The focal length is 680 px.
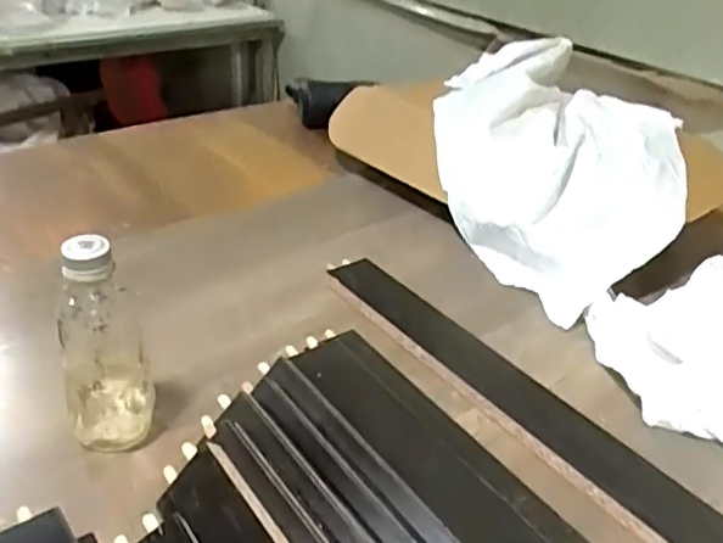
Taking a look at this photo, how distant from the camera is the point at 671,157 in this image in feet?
2.477

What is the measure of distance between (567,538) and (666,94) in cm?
79.5

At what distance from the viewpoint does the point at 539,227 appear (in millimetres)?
697

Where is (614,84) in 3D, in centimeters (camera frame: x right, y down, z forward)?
(37.0, -27.4, 100.1)

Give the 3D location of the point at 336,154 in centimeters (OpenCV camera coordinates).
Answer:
(-3.4, -16.2, 94.3)

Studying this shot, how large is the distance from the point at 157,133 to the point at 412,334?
1.859ft

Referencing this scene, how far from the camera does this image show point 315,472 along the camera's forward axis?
450 millimetres

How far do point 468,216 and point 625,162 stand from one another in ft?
0.566

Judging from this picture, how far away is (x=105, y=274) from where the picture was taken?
448mm

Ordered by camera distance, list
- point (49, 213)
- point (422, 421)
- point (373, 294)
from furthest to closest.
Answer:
point (49, 213), point (373, 294), point (422, 421)

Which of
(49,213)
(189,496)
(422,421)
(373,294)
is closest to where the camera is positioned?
(189,496)

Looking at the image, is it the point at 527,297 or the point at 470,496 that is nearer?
the point at 470,496

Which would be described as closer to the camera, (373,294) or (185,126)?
(373,294)

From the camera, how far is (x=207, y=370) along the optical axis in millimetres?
594

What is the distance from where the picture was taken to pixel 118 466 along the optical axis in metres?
0.500

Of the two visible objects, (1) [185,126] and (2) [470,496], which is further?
(1) [185,126]

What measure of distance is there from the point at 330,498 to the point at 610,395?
0.945 feet

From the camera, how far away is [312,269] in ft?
2.343

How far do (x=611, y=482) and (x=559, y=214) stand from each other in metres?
0.292

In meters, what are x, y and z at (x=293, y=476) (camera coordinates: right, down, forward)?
(-0.044, 0.133, 0.443)

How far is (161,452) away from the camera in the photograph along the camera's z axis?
508 millimetres

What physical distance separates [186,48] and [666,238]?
1372mm

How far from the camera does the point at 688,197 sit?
71.8 cm
